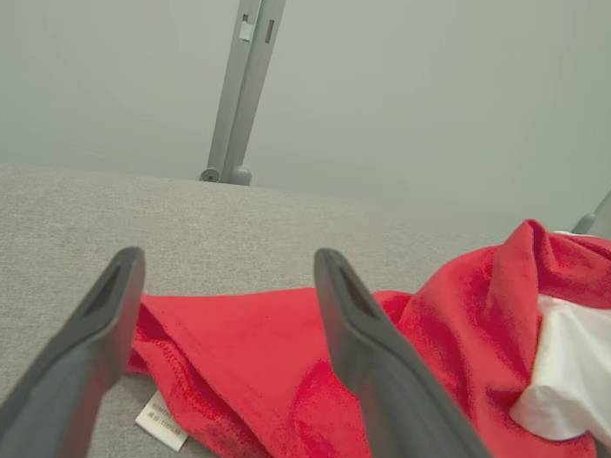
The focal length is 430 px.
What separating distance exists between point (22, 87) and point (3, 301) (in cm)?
46.8

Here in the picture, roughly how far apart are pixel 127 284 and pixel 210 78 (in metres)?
0.618

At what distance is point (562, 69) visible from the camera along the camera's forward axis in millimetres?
894

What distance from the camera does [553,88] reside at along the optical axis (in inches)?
35.96

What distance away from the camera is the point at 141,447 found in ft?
0.582

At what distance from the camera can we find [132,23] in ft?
1.808

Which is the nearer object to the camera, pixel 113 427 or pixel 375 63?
pixel 113 427

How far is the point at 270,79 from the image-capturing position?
2.281 ft

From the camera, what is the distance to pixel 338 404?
0.214 metres

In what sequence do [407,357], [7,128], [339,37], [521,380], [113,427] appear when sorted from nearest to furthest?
[407,357]
[113,427]
[521,380]
[7,128]
[339,37]

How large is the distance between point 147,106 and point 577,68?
0.803 meters

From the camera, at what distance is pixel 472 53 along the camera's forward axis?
802 millimetres

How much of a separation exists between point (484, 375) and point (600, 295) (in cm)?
9.0

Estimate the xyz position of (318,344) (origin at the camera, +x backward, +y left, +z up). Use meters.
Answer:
(-0.242, -0.007, -0.065)

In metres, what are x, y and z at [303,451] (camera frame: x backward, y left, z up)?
(-0.189, 0.001, -0.100)

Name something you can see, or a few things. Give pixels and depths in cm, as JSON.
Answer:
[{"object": "white label", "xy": [161, 420], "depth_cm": 19.1}]

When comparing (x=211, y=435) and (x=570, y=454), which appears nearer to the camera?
(x=211, y=435)

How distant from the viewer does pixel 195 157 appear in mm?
720
